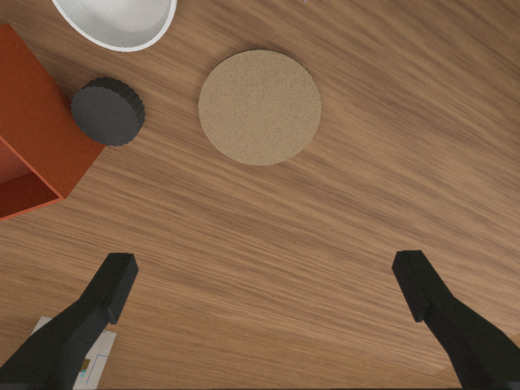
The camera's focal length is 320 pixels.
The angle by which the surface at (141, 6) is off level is 0 deg.
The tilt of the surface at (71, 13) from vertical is 8 deg.
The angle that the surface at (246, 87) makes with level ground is 0 deg.
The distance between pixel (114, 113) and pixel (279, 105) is 5.3 inches.
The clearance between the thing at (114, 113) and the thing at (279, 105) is 1.8 inches.
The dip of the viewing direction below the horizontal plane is 51 deg.
